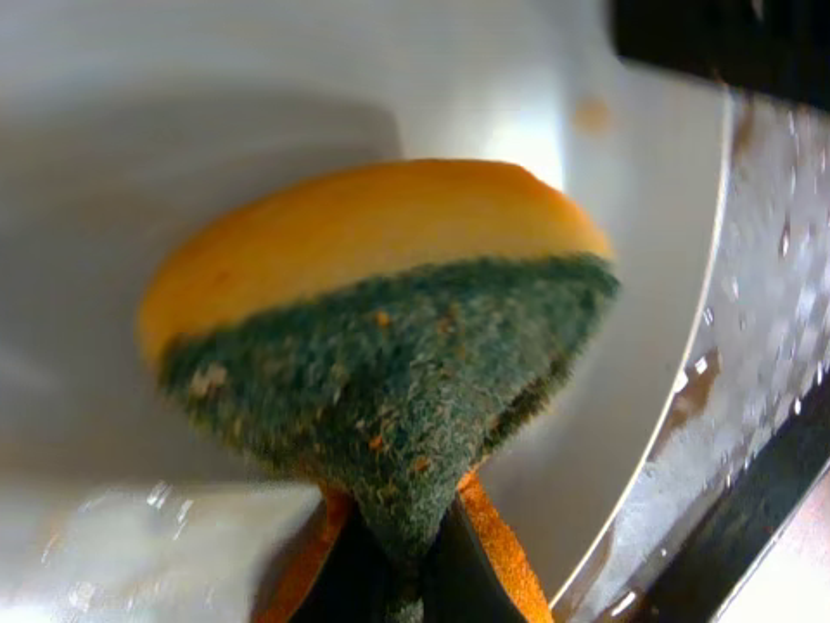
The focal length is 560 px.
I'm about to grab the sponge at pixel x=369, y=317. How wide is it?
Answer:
Looks like 5.2 centimetres.
